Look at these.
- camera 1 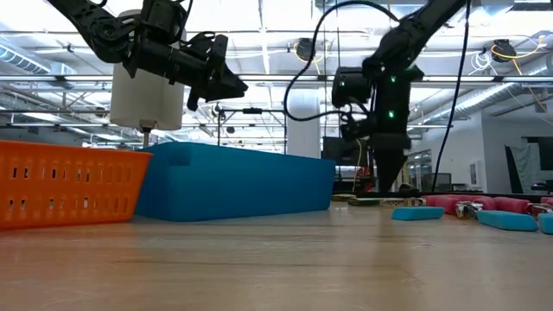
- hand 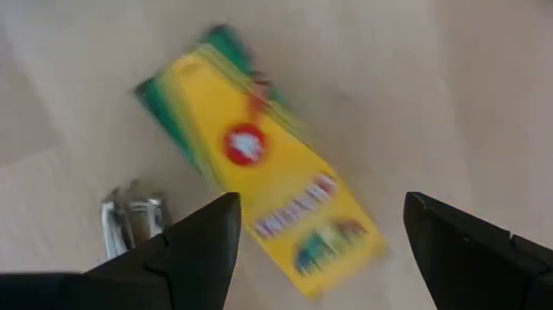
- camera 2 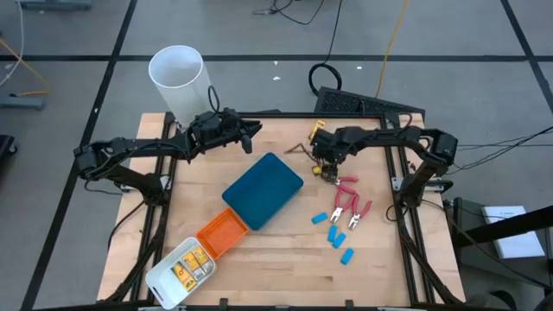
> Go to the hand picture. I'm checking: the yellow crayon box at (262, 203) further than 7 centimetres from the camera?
yes
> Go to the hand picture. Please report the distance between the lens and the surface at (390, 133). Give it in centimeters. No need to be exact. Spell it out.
thirteen centimetres
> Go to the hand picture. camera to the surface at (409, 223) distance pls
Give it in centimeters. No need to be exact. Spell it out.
ten centimetres
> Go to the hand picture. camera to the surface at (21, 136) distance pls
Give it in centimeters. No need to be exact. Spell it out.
twelve centimetres
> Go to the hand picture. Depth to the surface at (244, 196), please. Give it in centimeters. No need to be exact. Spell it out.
twelve centimetres
